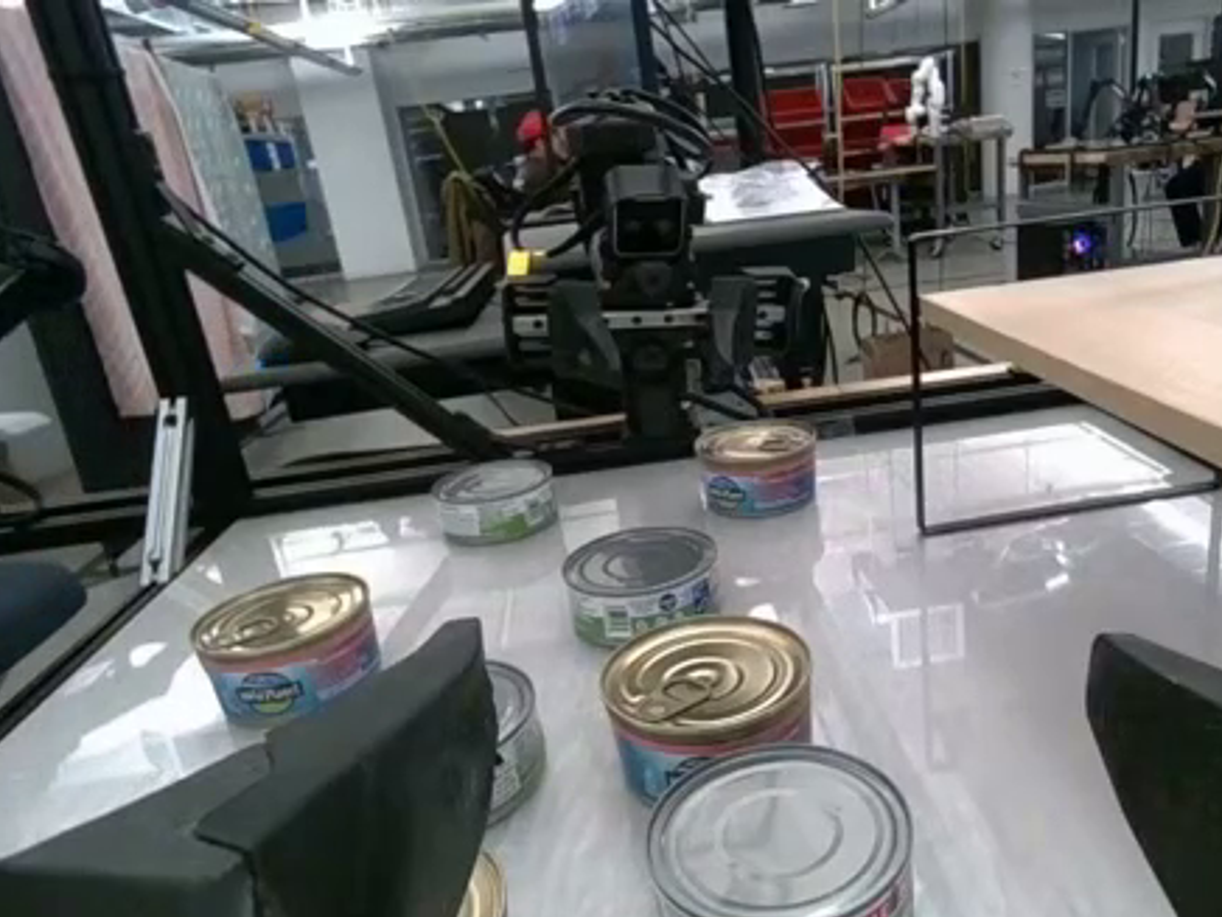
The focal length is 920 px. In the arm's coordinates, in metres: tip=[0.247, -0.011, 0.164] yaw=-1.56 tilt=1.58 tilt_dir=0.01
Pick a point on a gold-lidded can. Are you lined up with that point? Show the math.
Gold-lidded can: at (704, 691)
Going straight down, the gripper lands: below the image
Gap right in the image ≈ -0.030 m
Gap up in the image ≈ 0.210 m
Image right, in the arm's axes = (cos(yaw), sin(yaw)) = (cos(-1.56), sin(-1.56)) = (0.011, -1.000)
Image up, in the arm's axes = (-sin(yaw), cos(yaw)) = (1.000, 0.011)
Move = gap right * image right + gap up * image up = -0.030 * (0.011, -1.000) + 0.210 * (1.000, 0.011) = (0.210, 0.032) m
Target = tip + move = (0.247, -0.011) + (0.210, 0.032) = (0.457, 0.021) m
Length of the move = sqrt(0.210^2 + 0.032^2) = 0.212 m
Lined up (within 0.02 m)? 0.212 >= 0.02, so no
